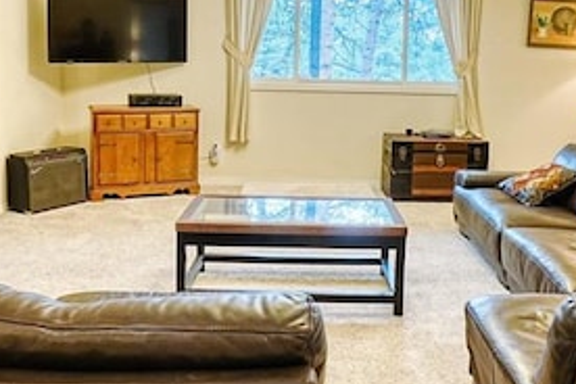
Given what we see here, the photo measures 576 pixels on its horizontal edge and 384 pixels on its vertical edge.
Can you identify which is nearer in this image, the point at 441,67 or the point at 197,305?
the point at 197,305

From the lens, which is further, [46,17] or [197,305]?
[46,17]

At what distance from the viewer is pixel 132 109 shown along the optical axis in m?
5.35

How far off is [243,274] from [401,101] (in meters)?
2.90

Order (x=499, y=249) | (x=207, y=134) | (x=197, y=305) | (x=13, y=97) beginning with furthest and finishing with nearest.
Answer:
(x=207, y=134) > (x=13, y=97) > (x=499, y=249) > (x=197, y=305)

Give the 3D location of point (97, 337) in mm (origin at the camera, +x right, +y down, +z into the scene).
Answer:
(-361, 270, 1296)

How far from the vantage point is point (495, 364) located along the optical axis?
78.7 inches

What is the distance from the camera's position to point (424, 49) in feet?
19.2

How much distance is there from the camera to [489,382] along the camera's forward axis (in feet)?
6.97

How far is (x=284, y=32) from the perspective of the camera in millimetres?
5829

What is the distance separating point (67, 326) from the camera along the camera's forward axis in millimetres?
1305

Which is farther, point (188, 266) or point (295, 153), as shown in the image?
point (295, 153)

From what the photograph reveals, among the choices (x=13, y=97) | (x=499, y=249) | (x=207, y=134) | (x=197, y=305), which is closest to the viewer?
(x=197, y=305)

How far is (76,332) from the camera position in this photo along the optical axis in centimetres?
130

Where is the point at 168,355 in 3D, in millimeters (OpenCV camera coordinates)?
(-227, 309, 1301)

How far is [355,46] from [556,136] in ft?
6.99

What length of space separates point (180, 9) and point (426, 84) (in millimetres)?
2382

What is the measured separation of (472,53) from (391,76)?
79 centimetres

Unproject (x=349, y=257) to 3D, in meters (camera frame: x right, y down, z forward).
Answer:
(0.38, 0.38, 3.90)

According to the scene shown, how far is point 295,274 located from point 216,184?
7.98 feet

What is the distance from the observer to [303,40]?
19.2 ft

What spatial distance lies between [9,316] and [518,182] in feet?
10.5

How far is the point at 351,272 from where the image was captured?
148 inches
